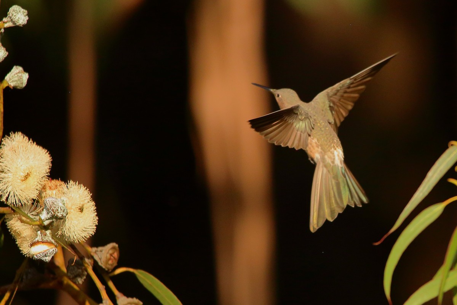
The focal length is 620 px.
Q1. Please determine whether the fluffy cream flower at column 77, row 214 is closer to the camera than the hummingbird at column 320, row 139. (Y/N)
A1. Y

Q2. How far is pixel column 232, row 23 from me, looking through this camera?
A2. ~0.859 m

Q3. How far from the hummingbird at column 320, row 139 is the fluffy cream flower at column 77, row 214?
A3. ~0.310 m

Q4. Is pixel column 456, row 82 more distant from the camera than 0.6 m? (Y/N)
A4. Y

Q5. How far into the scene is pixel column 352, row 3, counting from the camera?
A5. ~0.902 m

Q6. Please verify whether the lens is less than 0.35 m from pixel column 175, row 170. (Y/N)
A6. N

